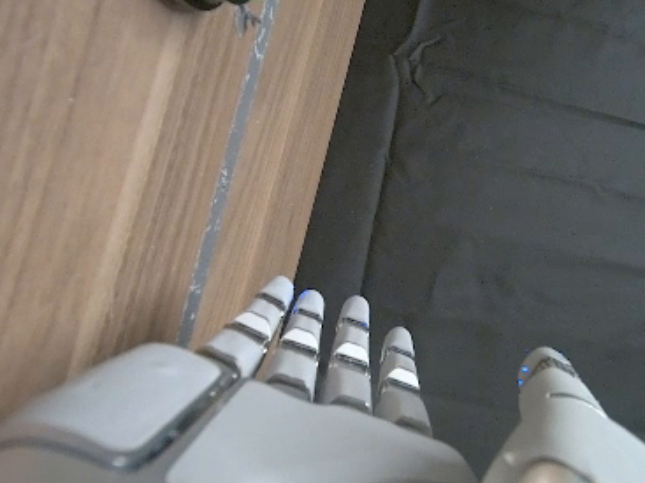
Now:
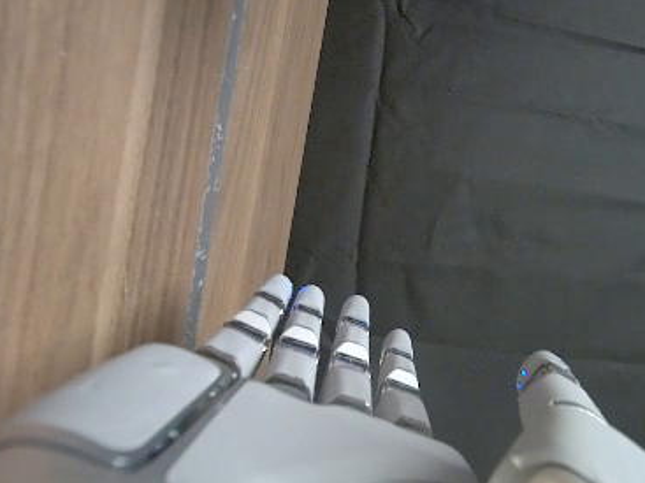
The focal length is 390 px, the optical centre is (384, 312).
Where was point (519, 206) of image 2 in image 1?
[521, 264]
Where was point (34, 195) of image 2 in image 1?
[25, 221]
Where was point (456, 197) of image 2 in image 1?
[459, 252]
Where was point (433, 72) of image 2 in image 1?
[441, 136]
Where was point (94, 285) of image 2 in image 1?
[77, 308]
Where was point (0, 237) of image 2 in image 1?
out of view
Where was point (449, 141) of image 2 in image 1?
[454, 199]
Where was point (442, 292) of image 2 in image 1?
[441, 344]
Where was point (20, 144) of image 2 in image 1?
[17, 175]
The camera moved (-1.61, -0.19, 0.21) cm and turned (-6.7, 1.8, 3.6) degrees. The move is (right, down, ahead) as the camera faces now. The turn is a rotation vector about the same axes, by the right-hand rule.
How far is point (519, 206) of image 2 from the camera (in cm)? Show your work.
Match in image 1: (521, 264)
Lens distortion: small, but non-square pixels can throw off triangulation
Estimated depth ≈ 50.5 cm
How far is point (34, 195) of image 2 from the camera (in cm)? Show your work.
Match in image 1: (25, 221)
Lens distortion: small, but non-square pixels can throw off triangulation
Estimated depth ≈ 11.1 cm
